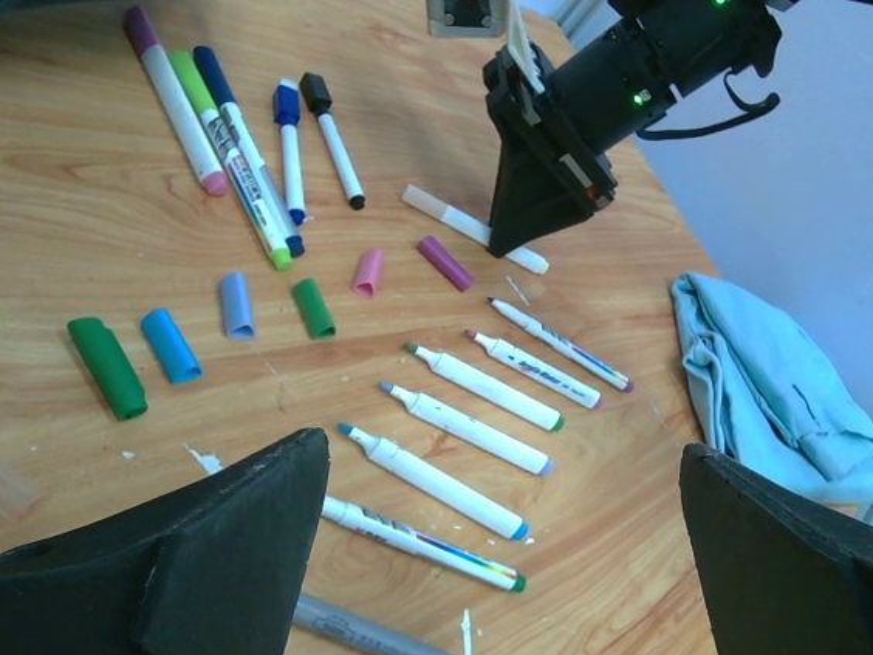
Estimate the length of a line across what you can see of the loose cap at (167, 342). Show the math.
Physical size ≈ 3.3 cm
Edge pixels: (151, 312), (189, 381)
Size in the image = √((189 - 151)² + (381 - 312)²) = 79 px
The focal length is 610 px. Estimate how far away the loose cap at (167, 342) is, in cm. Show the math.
Distance from the camera = focal length × physical size / size in the image = 610 × 3.3 / 79 = 25.5 cm
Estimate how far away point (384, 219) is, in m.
0.38
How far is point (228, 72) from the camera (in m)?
0.36
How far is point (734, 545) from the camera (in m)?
0.11
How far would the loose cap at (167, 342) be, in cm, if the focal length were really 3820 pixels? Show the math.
Distance from the camera = focal length × physical size / size in the image = 3820 × 3.3 / 79 = 159.6 cm
